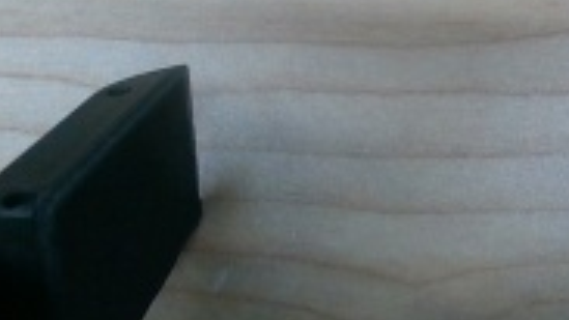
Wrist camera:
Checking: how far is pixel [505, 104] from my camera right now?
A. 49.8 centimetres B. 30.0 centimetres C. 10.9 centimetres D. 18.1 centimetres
C

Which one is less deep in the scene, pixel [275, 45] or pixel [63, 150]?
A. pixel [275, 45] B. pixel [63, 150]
B

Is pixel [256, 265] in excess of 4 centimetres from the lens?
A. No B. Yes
B

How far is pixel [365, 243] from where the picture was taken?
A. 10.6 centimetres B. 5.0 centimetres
A

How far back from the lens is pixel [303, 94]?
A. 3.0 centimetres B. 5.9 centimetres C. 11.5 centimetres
C

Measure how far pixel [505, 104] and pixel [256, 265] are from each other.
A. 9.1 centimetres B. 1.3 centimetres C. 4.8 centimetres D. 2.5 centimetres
C

